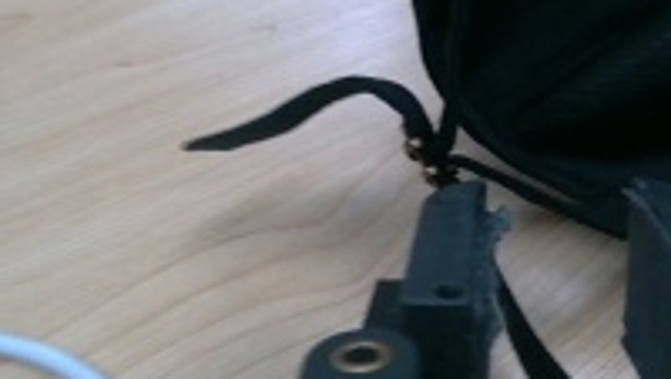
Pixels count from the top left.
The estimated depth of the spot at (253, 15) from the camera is 31cm.
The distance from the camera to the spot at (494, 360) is 19cm.
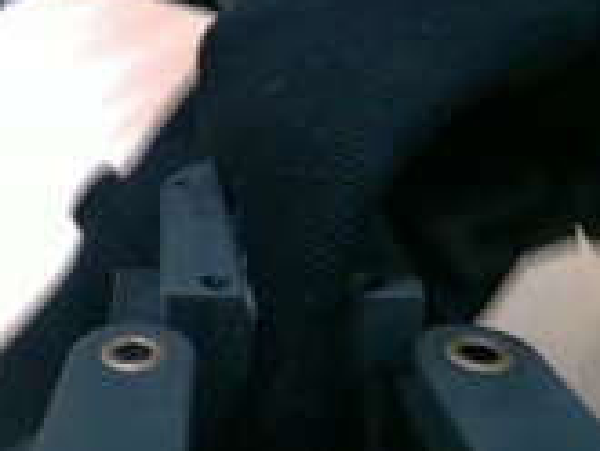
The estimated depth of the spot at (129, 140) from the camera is 40cm.
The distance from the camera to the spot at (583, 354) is 29cm.
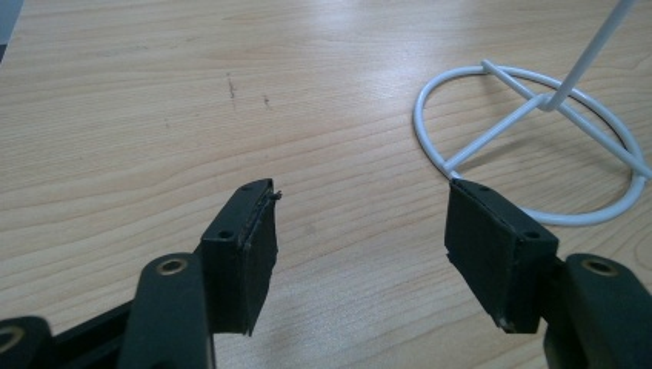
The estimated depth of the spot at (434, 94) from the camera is 23cm.
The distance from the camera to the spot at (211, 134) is 20cm.
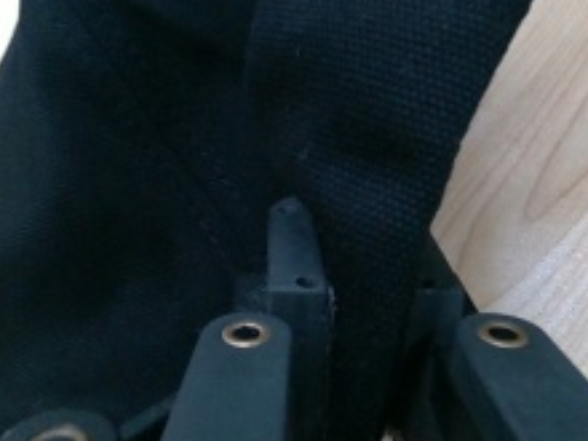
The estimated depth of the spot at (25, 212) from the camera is 11cm.
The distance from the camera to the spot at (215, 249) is 10cm.
